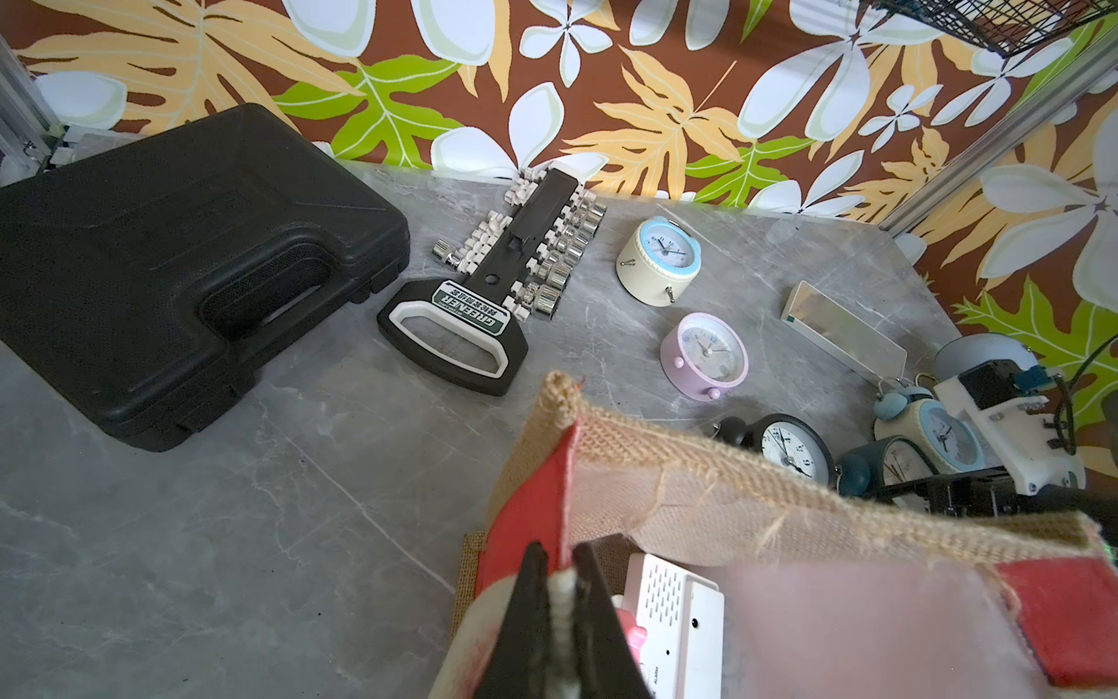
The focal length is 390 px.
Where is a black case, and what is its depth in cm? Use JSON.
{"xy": [181, 272], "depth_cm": 25.7}
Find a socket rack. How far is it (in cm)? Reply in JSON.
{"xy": [520, 261], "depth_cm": 41.3}
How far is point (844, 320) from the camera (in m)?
0.513
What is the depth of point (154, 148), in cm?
29.7
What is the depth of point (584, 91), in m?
0.450
